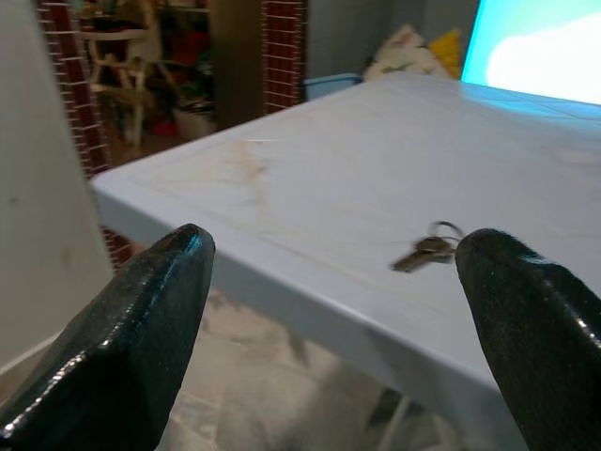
Query: What's the front-to-back distance from the spot at <519, 329> to the keys at <426, 248>, relative to the camera? Answer in centimetres.
Result: 20.9 cm
Query: What's the depth to the spot at <114, 335>? Answer in centimetres.
Result: 5.8 cm
Query: What is the distance between the spot at <114, 335> and the keys at <426, 248>, measured point to point? Answer in centimetres.
Result: 25.6 cm
Query: Please report the distance between the lens and the spot at <308, 191>. Answer in centimetres.
Result: 36.6 cm
Query: From where the camera is, is the spot at <20, 124> the more distant one compared to the spot at <261, 176>?
Result: Yes
Query: Camera-to-spot at <336, 295> range? Answer in centimetres.
Result: 24.4 cm
Query: depth of the spot at <295, 418>
Answer in centimetres.
Result: 93.2 cm
